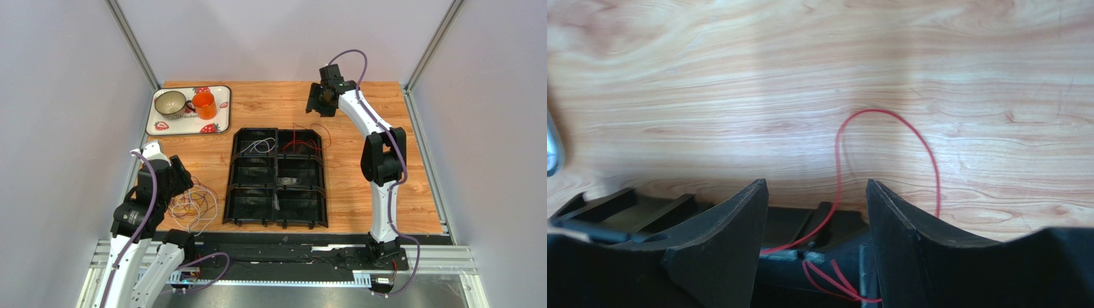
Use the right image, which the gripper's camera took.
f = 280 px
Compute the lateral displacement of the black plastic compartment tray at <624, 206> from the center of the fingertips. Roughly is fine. Something like 21 cm left.
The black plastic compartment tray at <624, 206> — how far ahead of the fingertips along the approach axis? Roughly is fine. Still 6 cm.
